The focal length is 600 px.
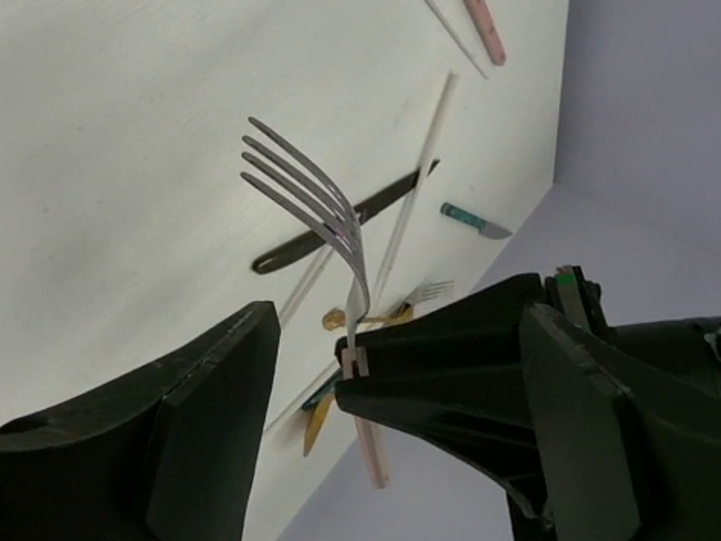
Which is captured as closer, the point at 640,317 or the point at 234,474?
the point at 234,474

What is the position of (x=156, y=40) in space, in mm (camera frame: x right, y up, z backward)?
(-93, 105, -274)

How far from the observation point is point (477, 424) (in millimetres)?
225

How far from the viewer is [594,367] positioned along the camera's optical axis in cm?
9.6

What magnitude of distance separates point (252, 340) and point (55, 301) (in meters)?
0.212

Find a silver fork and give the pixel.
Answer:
(321,207)

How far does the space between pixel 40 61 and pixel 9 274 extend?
0.097 metres

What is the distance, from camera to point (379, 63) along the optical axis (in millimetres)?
410

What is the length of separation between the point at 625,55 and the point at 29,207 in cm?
62.4

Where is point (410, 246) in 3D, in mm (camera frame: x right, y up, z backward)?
(49, 23, -583)

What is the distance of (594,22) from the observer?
2.107 feet

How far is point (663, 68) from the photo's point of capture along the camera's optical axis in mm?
628

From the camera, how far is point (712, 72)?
0.596 metres

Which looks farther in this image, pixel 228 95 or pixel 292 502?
pixel 292 502

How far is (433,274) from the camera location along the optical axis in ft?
2.167

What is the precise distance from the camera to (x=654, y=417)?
0.242ft

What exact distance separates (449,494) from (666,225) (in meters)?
0.465

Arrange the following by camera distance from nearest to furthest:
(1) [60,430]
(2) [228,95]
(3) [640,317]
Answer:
(1) [60,430], (2) [228,95], (3) [640,317]
